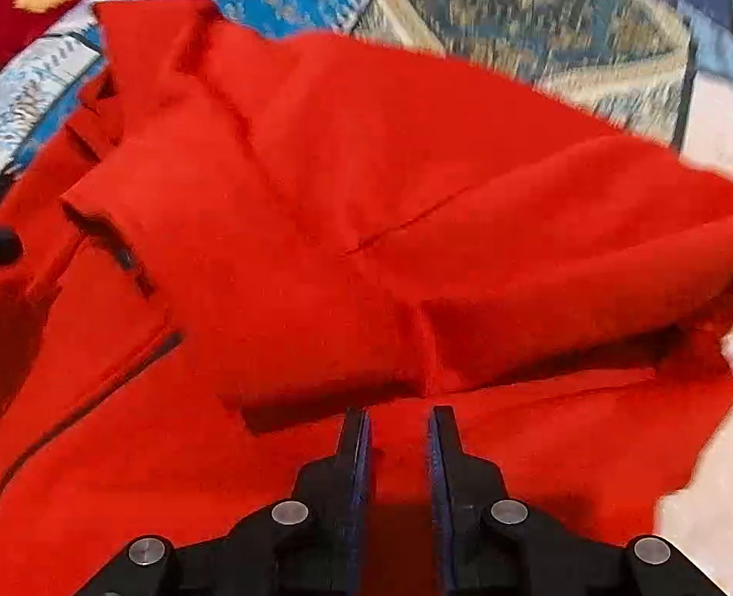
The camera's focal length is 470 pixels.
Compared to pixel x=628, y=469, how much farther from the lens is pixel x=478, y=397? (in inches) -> 1.2 inches.
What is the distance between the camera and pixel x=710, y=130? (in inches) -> 8.5 inches.
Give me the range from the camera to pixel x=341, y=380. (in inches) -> 5.8 inches.
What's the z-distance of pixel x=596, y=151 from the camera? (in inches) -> 6.6 inches.
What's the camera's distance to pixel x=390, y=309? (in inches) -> 6.3 inches.
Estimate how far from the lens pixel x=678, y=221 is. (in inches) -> 6.0 inches.
